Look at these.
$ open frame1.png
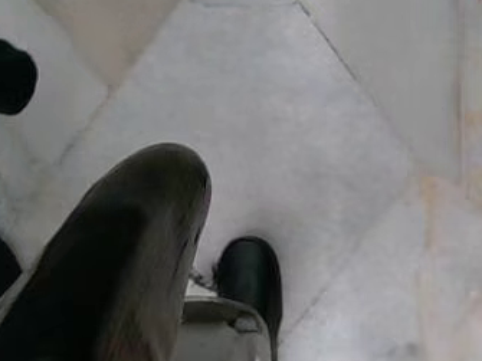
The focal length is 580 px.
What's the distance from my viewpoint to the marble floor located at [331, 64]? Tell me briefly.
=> It's 0.621 m away.
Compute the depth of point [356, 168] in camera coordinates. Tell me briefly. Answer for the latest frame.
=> Somewhere near 0.623 m.
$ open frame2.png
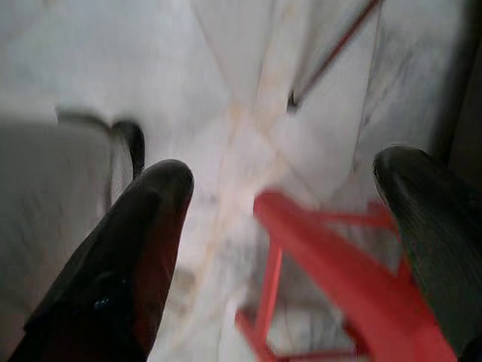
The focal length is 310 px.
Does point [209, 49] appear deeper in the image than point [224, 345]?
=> No.
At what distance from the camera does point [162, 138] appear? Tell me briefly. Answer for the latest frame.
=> Close to 0.578 m.
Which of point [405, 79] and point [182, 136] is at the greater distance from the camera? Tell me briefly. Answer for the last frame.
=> Point [405, 79] is further away.
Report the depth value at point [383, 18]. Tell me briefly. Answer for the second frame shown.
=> About 0.649 m.
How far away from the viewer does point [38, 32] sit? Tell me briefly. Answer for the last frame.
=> It's 0.496 m away.
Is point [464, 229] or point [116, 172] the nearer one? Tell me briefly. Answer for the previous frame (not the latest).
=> It's point [116, 172].
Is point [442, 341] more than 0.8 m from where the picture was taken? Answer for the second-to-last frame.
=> No.
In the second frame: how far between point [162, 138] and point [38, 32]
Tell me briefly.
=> roughly 0.259 m
